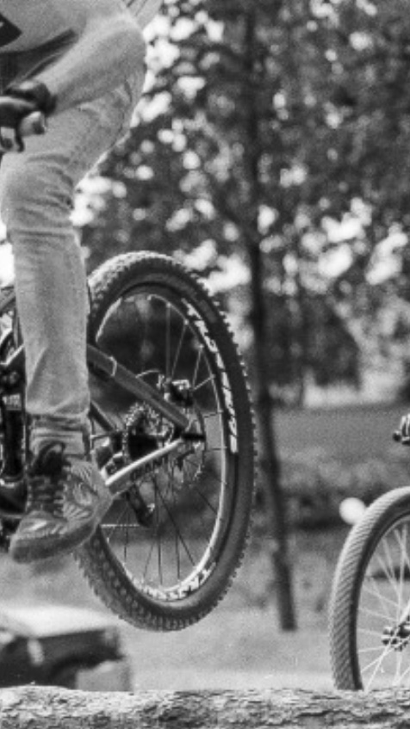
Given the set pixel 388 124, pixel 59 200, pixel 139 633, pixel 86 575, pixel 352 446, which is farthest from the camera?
pixel 352 446

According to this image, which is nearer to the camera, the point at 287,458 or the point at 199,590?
the point at 199,590

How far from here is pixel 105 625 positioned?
15.3m

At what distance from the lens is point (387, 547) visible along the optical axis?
8072 millimetres

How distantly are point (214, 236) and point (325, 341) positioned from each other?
16.6 metres

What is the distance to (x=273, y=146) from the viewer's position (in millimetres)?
19880

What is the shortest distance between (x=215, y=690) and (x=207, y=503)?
597mm

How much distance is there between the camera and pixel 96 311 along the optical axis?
6.84 meters

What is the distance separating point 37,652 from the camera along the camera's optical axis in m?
14.9

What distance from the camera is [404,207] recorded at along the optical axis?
16.8 m

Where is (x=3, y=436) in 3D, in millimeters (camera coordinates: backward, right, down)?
(-5985, -511, 182)

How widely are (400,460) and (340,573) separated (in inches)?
711

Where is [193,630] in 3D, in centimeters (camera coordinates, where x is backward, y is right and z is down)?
(-2156, -10, 243)

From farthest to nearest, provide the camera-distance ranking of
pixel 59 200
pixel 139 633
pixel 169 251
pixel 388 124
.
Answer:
1. pixel 139 633
2. pixel 169 251
3. pixel 388 124
4. pixel 59 200

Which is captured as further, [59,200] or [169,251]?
[169,251]

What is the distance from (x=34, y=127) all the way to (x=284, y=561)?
1458cm

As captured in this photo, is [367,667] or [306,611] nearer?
[367,667]

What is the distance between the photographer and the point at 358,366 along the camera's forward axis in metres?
39.4

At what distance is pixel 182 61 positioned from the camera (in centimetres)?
1951

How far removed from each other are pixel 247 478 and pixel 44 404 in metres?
1.76

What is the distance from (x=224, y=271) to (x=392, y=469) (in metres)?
4.78

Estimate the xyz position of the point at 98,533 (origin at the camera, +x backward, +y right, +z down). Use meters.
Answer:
(-6.86, -0.31, 0.49)

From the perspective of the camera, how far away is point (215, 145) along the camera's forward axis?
1997cm
